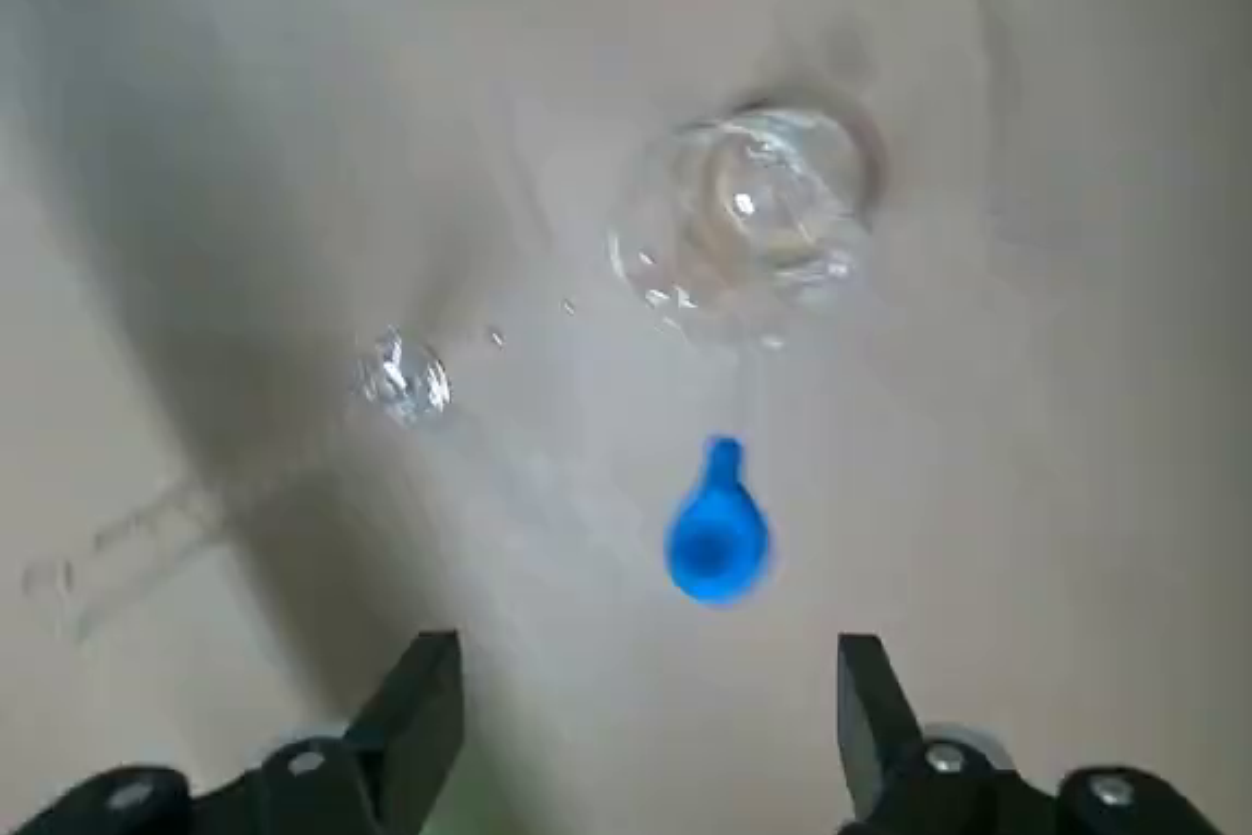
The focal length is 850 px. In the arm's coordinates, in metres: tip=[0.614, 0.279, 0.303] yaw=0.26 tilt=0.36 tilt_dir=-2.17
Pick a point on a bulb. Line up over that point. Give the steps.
Bulb: pixel (718, 535)
Going straight down, the gripper lands at: (845, 277)
Offset right in the image: about -0.010 m
Offset up in the image: about -0.025 m
Image right, in the arm's axes = (cos(yaw), sin(yaw)) = (cos(0.26), sin(0.26)) = (0.966, 0.257)
Image up, in the arm's axes = (-sin(yaw), cos(yaw)) = (-0.257, 0.966)
Move = offset right * image right + offset up * image up = -0.010 * (0.966, 0.257) + (-0.025) * (-0.257, 0.966) = (-0.003, -0.027) m
Target = tip + move = (0.614, 0.279) + (-0.003, -0.027) = (0.611, 0.252) m
Length of the move = sqrt((-0.003)^2 + (-0.027)^2) = 0.027 m
Already lined up (within 0.02 m)? 0.027 >= 0.02, so no
